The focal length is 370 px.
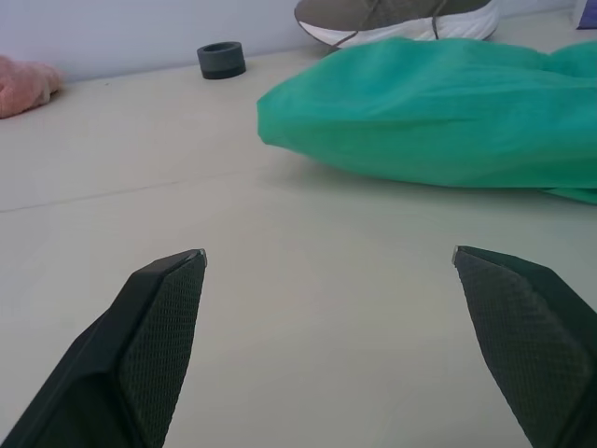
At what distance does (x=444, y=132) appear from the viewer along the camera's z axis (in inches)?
7.82

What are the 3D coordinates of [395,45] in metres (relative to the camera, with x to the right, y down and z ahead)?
(0.062, -0.117, 0.238)

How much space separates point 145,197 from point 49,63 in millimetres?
452

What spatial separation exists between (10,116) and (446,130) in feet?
1.710

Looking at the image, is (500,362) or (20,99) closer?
(500,362)

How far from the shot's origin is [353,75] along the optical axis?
233 millimetres

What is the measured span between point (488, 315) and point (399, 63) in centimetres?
19.2

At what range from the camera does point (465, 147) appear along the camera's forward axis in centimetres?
19.5

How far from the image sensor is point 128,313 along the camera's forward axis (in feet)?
0.217

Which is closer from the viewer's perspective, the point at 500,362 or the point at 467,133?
the point at 500,362

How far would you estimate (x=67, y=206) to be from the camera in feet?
0.866

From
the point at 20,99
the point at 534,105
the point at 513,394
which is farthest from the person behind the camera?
the point at 20,99

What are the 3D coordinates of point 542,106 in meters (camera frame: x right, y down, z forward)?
(0.120, -0.059, 0.181)

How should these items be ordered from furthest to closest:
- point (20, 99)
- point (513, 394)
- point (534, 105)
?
1. point (20, 99)
2. point (534, 105)
3. point (513, 394)

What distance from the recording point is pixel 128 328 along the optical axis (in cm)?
6.3

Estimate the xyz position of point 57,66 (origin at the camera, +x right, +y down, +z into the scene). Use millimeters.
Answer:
(-369, -241, 553)

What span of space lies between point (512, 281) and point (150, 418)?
7.5 cm

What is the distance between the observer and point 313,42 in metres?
0.586

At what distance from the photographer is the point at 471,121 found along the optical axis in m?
0.193

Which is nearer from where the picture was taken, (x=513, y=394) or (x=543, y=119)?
(x=513, y=394)

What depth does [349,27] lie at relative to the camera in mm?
499

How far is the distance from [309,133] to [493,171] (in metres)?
0.105

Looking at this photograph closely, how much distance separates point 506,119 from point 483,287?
13.7 cm
